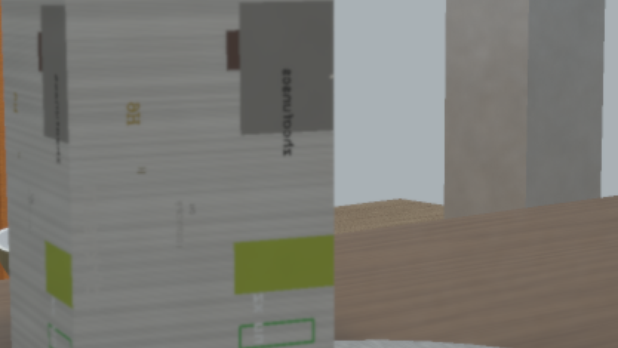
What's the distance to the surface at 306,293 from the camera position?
Approximately 16.2 inches.
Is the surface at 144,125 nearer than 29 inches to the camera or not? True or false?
true
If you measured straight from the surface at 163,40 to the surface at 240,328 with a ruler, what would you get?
3.1 inches
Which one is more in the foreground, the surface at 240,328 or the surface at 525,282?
I'd say the surface at 240,328.
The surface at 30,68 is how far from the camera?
16.1 inches from the camera.
